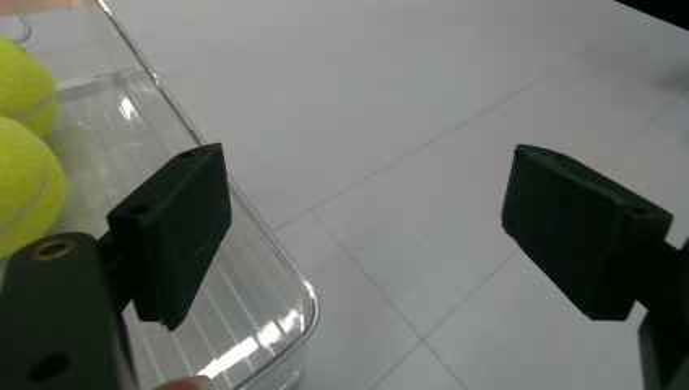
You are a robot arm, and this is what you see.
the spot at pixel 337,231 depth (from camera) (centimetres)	19.7
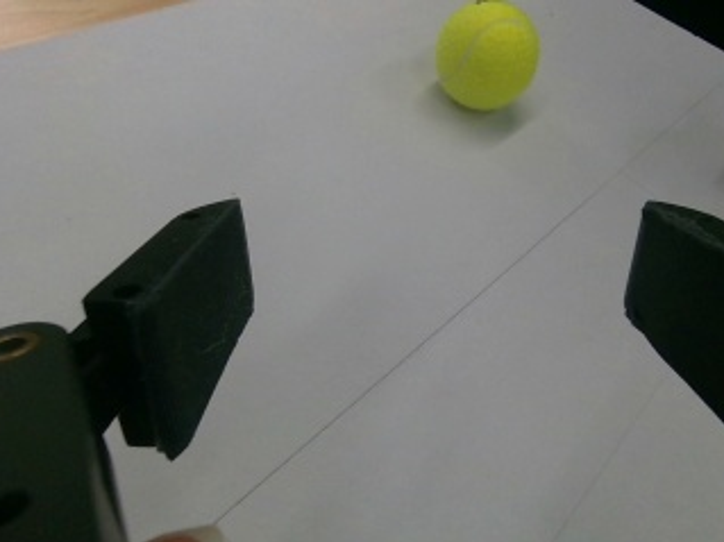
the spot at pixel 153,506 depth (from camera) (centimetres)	17.6
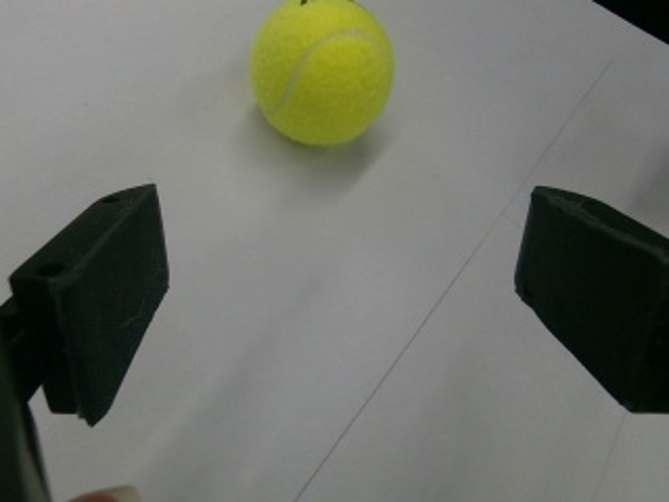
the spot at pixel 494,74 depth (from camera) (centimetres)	29.7
